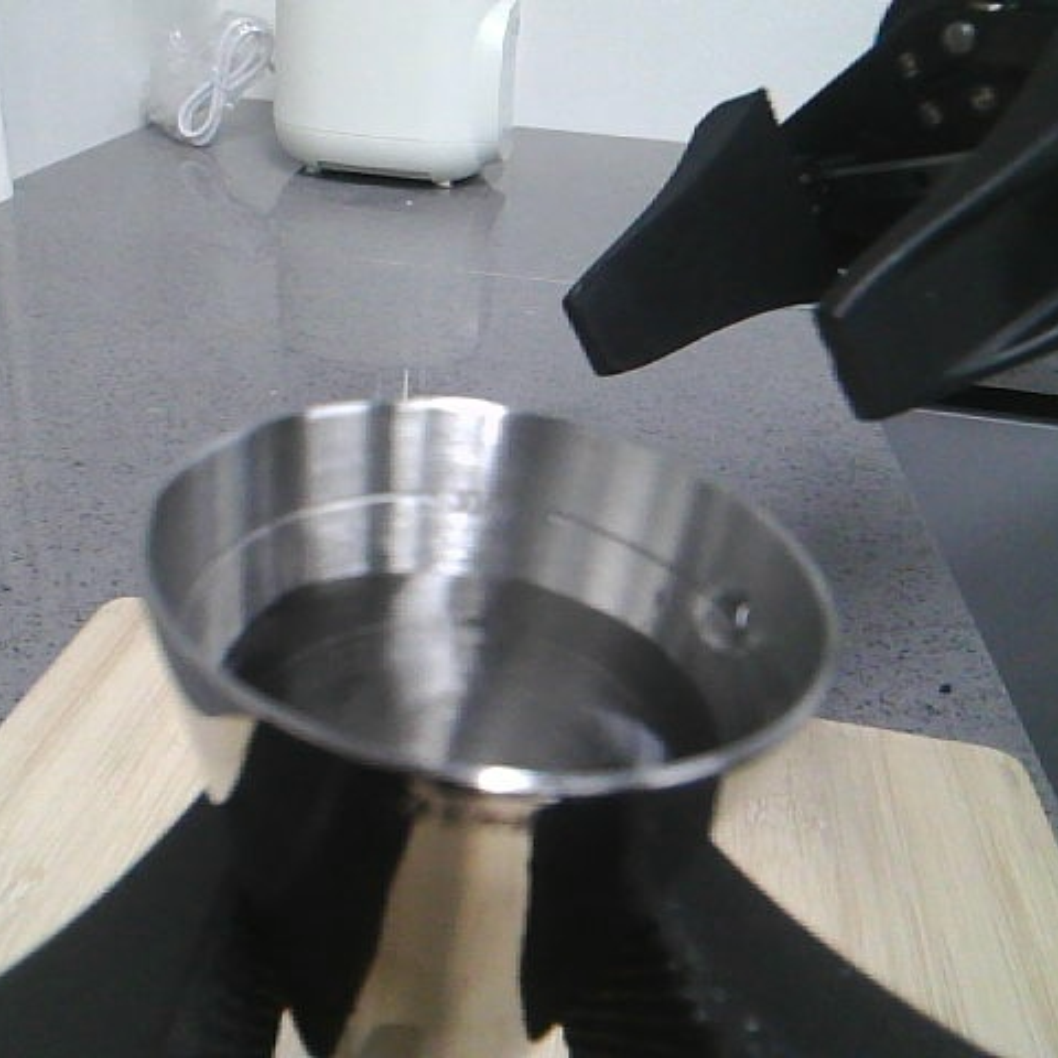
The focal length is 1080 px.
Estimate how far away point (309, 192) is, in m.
0.926
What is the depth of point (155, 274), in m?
0.703
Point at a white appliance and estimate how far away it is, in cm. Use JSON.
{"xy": [391, 87], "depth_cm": 91.4}
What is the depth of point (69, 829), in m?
0.262
